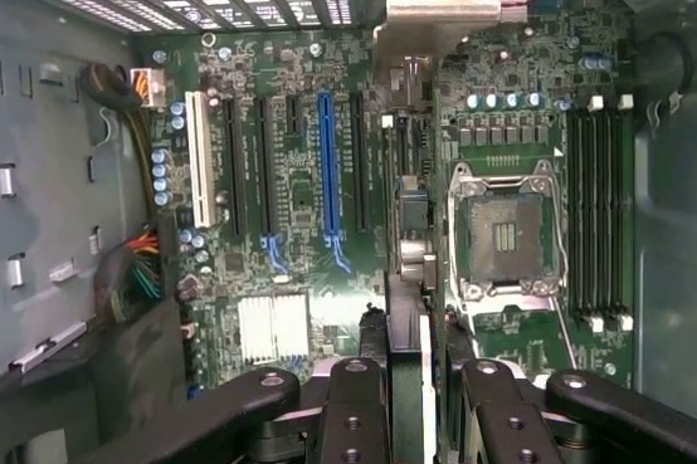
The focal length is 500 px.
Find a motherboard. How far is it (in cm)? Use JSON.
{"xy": [305, 187], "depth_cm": 32.8}
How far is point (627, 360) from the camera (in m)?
0.348
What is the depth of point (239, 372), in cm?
33.7
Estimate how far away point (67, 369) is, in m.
0.207
